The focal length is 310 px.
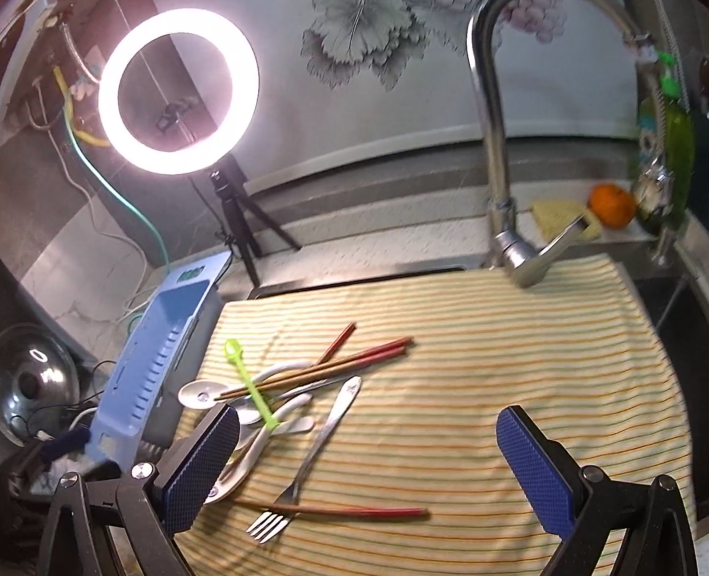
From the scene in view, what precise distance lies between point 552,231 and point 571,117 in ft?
0.728

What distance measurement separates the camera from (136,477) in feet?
0.188

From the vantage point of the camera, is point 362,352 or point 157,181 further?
point 157,181

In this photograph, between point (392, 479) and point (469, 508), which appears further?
point (392, 479)

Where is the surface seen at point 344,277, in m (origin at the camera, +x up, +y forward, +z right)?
(0.015, 0.451, -0.015)

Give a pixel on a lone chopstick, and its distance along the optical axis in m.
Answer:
(335, 511), 0.193 m

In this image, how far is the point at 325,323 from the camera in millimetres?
352

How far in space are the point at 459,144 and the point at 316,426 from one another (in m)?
0.459

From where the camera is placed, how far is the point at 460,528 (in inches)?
6.07

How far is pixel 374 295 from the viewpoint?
35.4cm

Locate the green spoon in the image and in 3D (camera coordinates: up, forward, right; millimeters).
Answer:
[250, 387], at (-102, 296, -110)

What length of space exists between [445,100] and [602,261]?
0.321 metres

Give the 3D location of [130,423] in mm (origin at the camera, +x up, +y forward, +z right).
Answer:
(-212, 375, -379)

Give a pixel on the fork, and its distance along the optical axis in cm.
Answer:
[305, 463], 23.3 cm

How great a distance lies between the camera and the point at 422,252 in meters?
0.439

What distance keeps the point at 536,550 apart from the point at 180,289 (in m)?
0.575

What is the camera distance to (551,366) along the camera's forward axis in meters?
0.215

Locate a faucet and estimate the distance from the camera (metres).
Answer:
(499,131), 0.234 metres

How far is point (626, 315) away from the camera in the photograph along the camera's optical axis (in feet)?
0.684

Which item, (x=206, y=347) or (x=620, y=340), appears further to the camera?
(x=206, y=347)

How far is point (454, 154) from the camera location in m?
0.441
